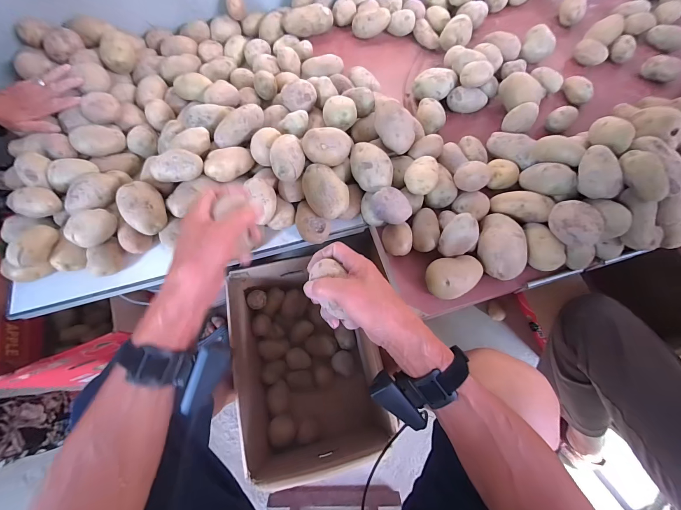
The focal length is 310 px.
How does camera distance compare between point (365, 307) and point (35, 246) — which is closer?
point (365, 307)

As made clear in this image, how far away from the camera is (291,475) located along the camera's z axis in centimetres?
69.2

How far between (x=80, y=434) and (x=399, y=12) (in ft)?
2.91

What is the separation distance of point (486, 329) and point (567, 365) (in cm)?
29.2

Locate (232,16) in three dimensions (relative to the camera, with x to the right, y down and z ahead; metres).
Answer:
(-0.235, -0.519, 0.669)

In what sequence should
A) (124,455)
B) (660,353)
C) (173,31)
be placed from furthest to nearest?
(173,31) → (660,353) → (124,455)

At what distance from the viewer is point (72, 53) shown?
598 mm

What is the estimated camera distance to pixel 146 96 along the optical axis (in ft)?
1.95

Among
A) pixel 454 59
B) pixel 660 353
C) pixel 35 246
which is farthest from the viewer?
pixel 454 59

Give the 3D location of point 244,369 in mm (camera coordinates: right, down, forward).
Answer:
(-201, 239, 643)

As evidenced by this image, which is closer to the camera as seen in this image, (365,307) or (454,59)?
(365,307)

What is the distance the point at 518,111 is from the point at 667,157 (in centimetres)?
23.1

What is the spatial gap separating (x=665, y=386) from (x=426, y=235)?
16.92 inches

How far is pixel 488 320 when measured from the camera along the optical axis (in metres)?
0.88

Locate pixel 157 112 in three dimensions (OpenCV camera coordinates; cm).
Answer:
(-33.8, -26.3, 57.1)

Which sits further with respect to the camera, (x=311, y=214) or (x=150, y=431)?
(x=311, y=214)

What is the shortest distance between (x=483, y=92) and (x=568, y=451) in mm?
826

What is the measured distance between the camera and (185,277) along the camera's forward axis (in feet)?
1.00

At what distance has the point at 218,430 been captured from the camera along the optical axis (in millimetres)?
780

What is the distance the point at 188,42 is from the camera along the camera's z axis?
2.140 ft

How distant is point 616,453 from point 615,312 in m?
0.45

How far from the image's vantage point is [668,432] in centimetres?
47.6

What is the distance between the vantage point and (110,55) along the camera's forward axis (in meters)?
0.59
